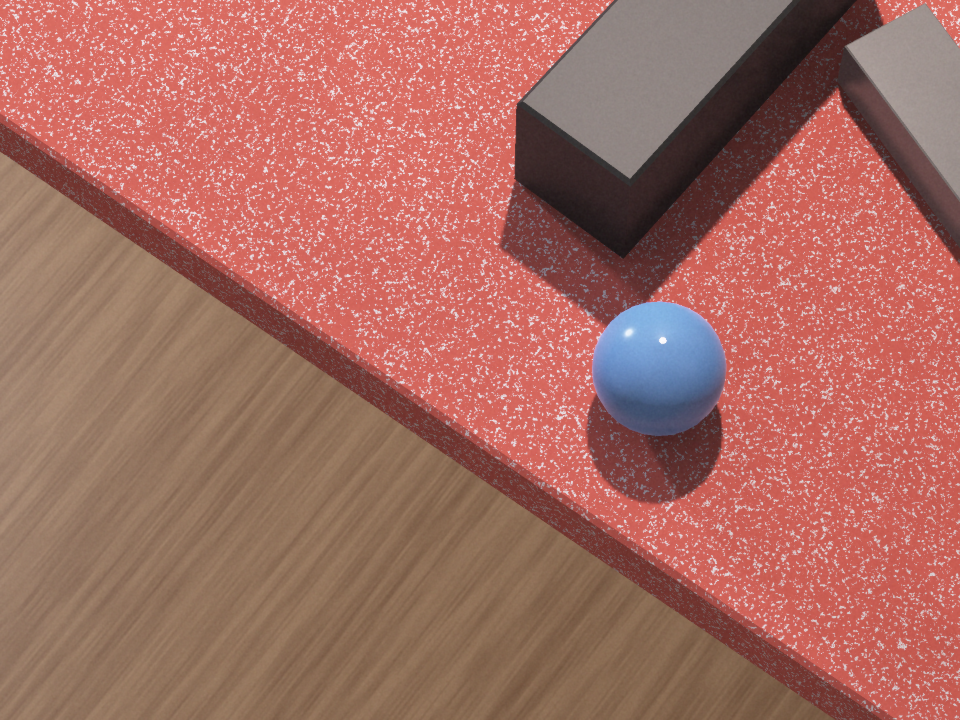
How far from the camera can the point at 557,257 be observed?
1079 mm

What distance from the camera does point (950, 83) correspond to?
107.8 centimetres

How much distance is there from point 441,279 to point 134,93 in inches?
4.94

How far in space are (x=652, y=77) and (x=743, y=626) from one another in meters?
0.18

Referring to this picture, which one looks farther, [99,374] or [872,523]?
[99,374]

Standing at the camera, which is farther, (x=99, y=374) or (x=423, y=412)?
(x=99, y=374)

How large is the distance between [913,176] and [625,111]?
11.0cm

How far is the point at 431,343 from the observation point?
1066 mm

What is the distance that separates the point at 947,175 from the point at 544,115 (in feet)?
0.45

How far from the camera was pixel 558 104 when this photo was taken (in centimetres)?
104.1

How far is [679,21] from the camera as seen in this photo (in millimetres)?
1053

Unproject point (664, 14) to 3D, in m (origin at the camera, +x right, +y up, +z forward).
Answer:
(0.060, 0.112, 1.054)

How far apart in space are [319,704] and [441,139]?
935 mm

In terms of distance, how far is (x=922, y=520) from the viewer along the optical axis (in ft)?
3.42

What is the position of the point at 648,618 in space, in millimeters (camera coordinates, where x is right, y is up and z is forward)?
(104, -159, 2008)

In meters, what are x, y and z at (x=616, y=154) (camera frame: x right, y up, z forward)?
(0.043, 0.065, 1.033)

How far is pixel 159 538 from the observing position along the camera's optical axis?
2.03 m

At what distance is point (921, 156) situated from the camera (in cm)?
107.1

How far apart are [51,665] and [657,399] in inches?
40.91

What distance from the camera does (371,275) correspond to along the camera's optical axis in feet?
3.53
